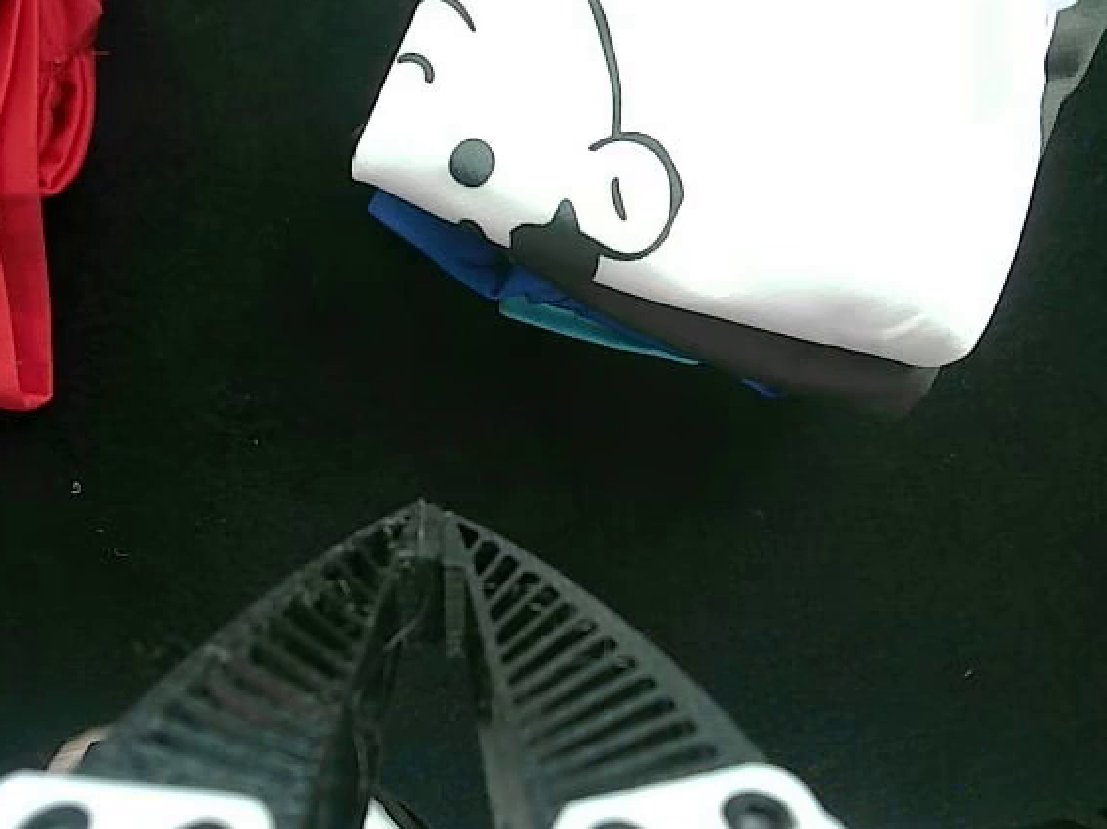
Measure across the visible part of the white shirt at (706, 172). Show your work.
Actual size ≈ 15.5 cm
Edges: (352, 172), (1037, 172)
Size in the image = 1037 - 352 = 685 px
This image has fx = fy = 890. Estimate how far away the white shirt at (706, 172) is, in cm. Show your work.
Distance from the camera = focal length × actual size / size in the image = 890 × 15.5 / 685 = 20.1 cm
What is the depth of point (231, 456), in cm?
26.7
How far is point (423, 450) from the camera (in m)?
0.275
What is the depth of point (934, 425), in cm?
30.1
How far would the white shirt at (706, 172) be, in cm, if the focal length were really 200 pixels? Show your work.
Distance from the camera = focal length × actual size / size in the image = 200 × 15.5 / 685 = 4.5 cm
